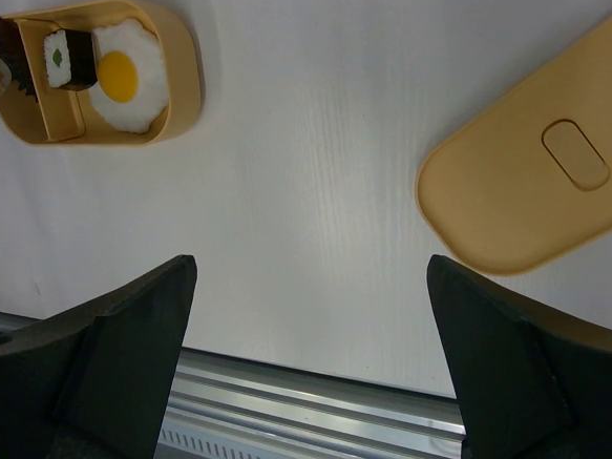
On a round trip from its current spot to the fried egg at pixel [129, 94] and back, does the gripper's outbound leg head left in the camera view? -> yes
Sliding the fried egg at pixel [129, 94] away from the lid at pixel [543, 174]? Push it left or right, as the camera sees it? -> left
If this image were rotated 180 degrees, which side of the rice roll would the gripper be on, right or left? -> left
Suppose the photo fades out column by column, beginning on the right. Is the rice roll gone before the middle of the picture? -> no
If pixels are streamed from the bottom row upward, does the rice roll arrive before the lid? -> no
